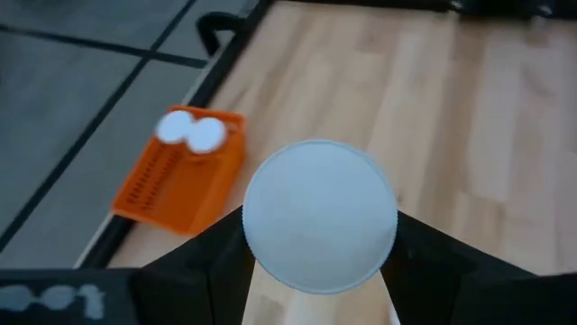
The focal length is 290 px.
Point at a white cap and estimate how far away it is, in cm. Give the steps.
Location: (319, 208)
Edges: (250, 181), (390, 251)
Size in the image = √((390 − 250)² + (251 − 181)²) = 157 px
Actual size ≈ 4.4 cm
Distance from the camera = focal length × actual size / size in the image = 290 × 4.4 / 157 = 8.1 cm
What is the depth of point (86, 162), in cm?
157.5
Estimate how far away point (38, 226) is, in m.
1.441
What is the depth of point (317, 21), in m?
0.498
